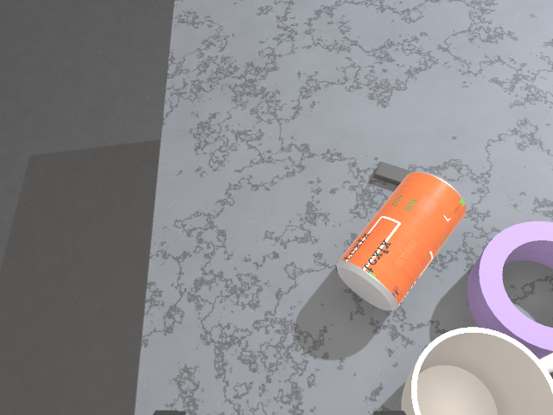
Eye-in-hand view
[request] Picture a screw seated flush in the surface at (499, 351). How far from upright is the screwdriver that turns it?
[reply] 89 degrees.
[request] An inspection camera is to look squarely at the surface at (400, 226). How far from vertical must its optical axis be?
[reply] 4 degrees.
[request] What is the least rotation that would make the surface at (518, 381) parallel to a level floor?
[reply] 88 degrees.
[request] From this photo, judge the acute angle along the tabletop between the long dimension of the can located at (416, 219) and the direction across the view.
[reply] 50 degrees.
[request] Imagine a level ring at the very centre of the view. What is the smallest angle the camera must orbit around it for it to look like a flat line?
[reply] 61 degrees.
